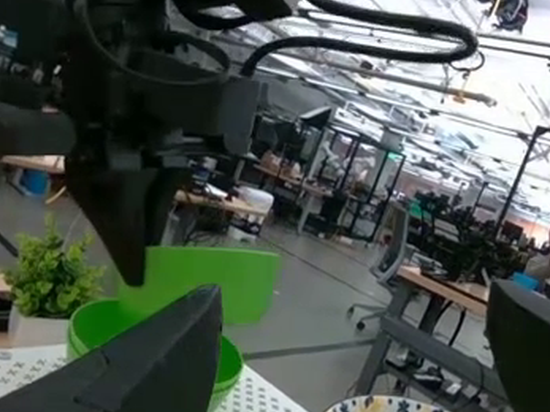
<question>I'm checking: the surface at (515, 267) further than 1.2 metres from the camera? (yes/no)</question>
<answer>yes</answer>
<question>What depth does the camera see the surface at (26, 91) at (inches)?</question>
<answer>I'd estimate 100.5 inches.</answer>
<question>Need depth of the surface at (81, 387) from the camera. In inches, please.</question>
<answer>It's 2.5 inches away.</answer>
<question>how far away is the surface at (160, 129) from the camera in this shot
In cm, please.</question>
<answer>Roughly 30.4 centimetres from the viewpoint.</answer>
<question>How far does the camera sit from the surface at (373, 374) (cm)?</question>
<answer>Estimated at 264.6 centimetres.</answer>
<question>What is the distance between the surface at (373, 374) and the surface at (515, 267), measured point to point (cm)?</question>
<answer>I'd say 100.4 centimetres.</answer>
